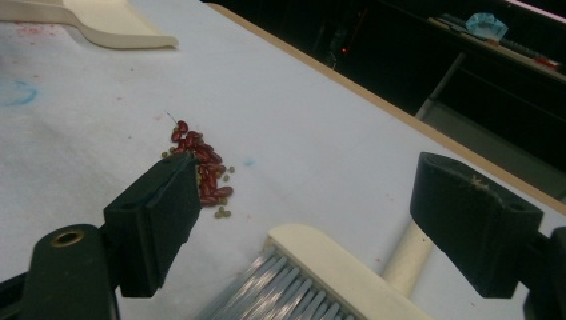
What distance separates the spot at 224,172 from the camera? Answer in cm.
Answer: approximately 23.9 centimetres
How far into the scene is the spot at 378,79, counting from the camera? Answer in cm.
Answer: approximately 177.7 centimetres
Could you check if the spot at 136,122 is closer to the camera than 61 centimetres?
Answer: yes
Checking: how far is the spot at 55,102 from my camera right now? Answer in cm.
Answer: approximately 24.3 centimetres
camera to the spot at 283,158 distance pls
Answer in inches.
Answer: approximately 10.9 inches
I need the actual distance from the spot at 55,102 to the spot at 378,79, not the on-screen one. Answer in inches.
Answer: approximately 70.0 inches
